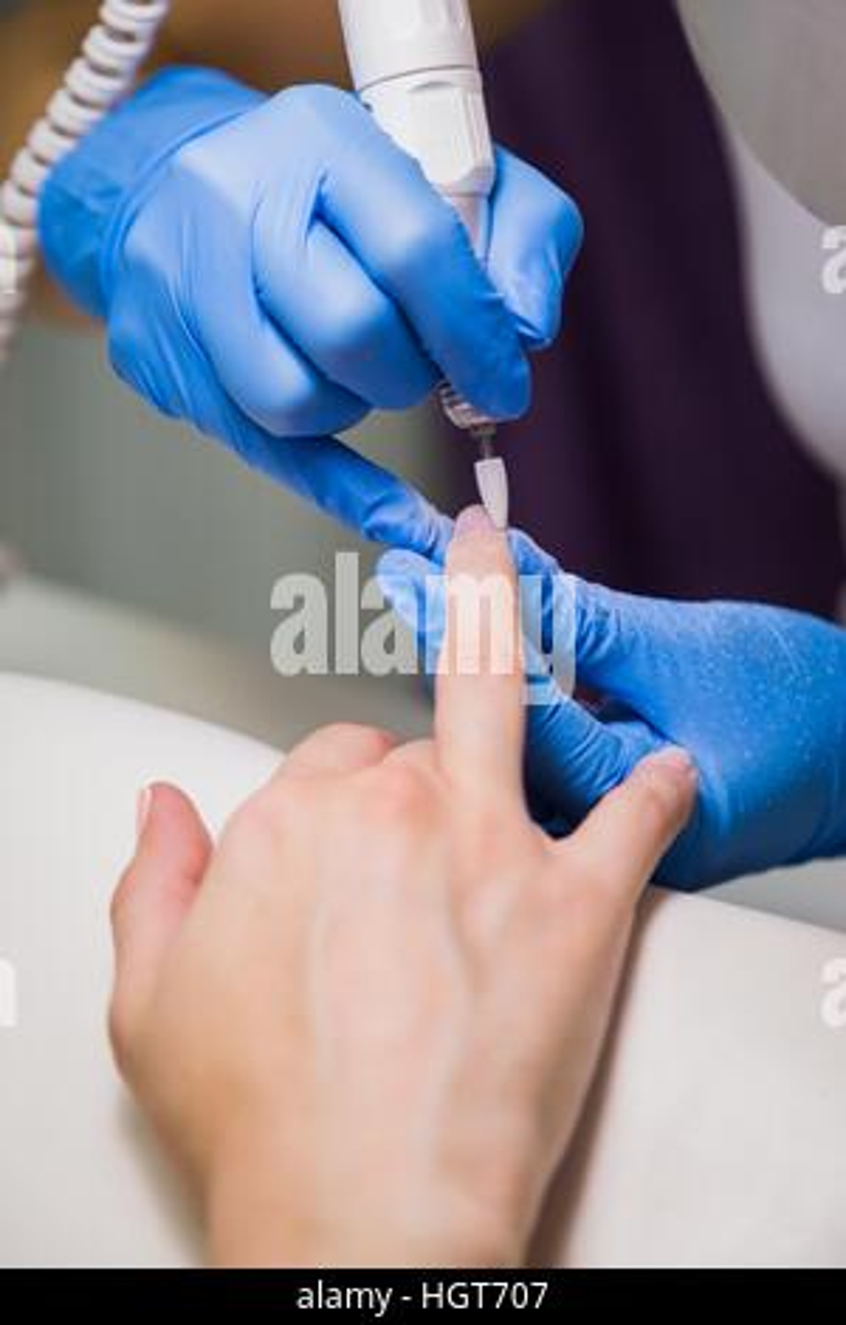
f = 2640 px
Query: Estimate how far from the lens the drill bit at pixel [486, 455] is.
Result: About 49.1 cm
